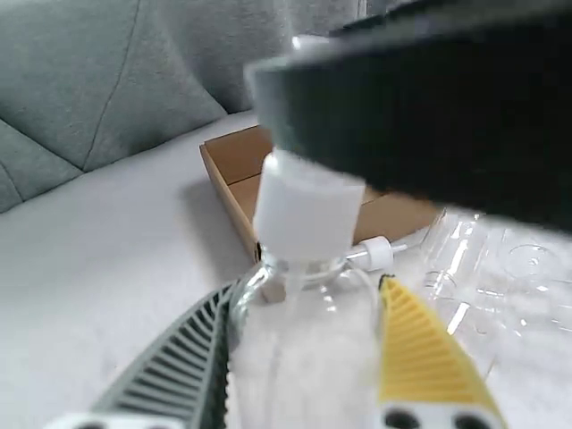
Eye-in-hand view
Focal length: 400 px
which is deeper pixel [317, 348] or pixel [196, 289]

Pixel [196, 289].

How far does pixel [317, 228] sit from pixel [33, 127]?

About 386 mm.

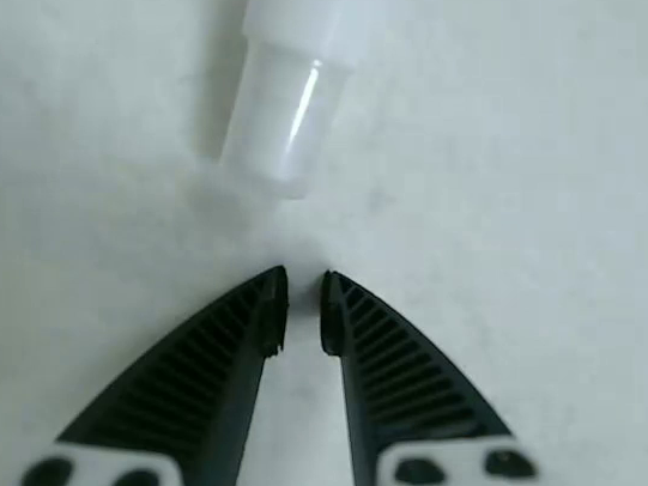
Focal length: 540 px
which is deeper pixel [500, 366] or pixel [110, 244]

Pixel [500, 366].

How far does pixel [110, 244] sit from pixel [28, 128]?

About 31 mm.

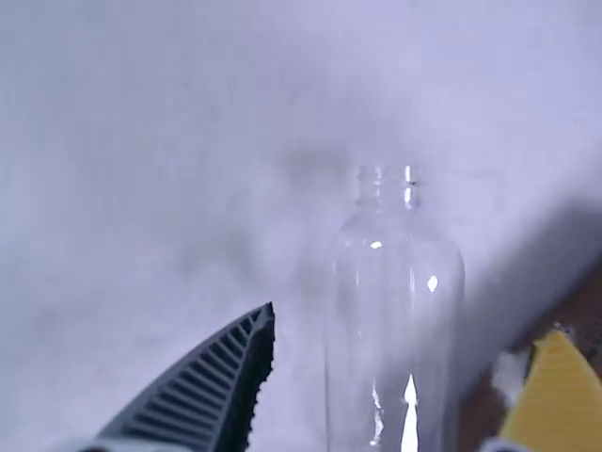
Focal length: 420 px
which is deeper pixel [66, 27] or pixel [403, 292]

Pixel [403, 292].

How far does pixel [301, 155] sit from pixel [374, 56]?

About 40 mm.

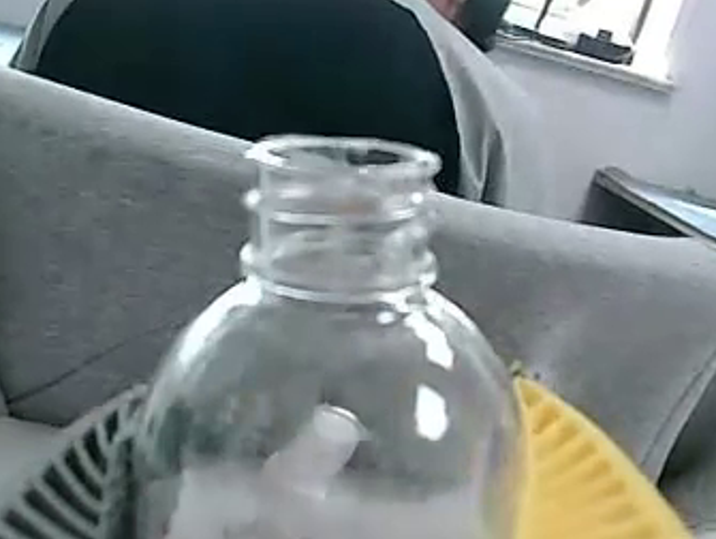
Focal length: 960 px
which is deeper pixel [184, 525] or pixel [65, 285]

Pixel [65, 285].

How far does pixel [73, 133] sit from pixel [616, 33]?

About 2670 mm.

